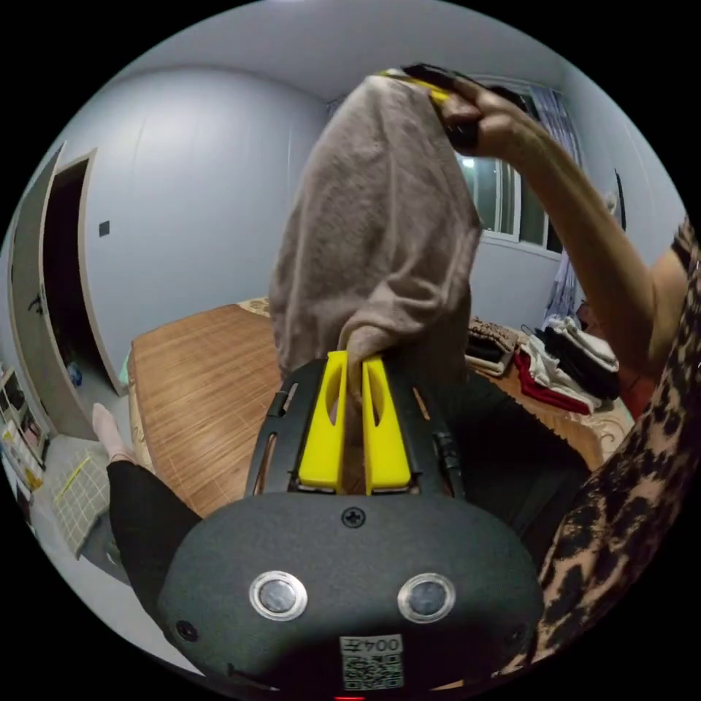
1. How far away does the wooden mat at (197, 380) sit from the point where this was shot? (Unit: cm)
It's about 72.6 centimetres away.
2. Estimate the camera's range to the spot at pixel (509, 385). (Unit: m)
Maybe 0.867 metres.
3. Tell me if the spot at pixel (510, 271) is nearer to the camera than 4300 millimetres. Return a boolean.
true
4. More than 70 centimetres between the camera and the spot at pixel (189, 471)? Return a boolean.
false
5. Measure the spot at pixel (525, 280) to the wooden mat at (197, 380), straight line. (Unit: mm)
Roughly 3283 millimetres.
